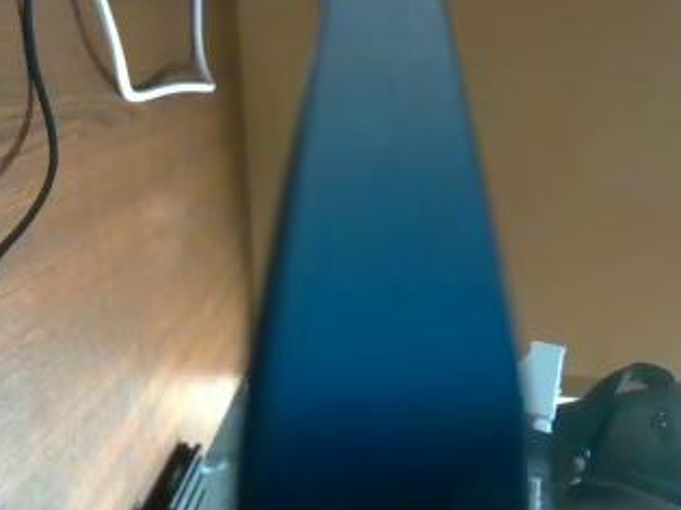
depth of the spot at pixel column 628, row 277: 89.7cm
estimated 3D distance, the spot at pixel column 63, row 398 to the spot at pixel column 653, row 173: 71.7cm
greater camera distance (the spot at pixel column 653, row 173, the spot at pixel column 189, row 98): the spot at pixel column 653, row 173
